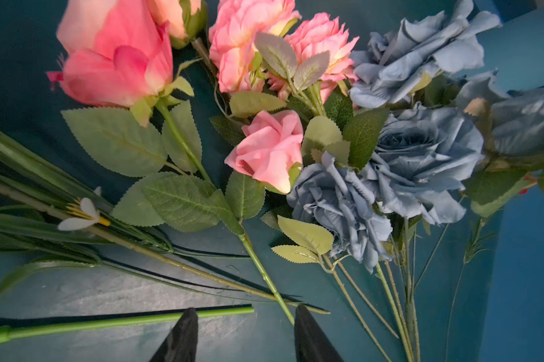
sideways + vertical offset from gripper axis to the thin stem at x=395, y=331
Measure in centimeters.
21.8 cm right and 21.7 cm down
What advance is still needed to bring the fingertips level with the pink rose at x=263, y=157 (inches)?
2.8 in
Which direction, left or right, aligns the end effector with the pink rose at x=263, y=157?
right
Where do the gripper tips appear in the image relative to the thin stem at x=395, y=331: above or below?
above
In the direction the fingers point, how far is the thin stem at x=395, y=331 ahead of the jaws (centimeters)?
12.0 cm
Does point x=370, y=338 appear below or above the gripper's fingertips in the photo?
below
